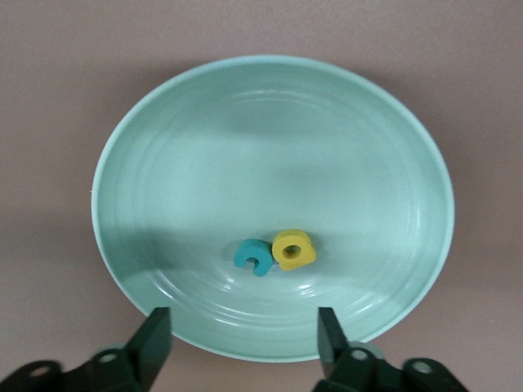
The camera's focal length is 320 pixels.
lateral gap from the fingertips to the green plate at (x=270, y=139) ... Right: 14 mm
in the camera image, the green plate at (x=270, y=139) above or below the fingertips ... Above
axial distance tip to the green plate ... 17 mm
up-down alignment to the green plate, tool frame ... Up: 94 mm
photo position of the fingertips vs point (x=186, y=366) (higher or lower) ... Higher
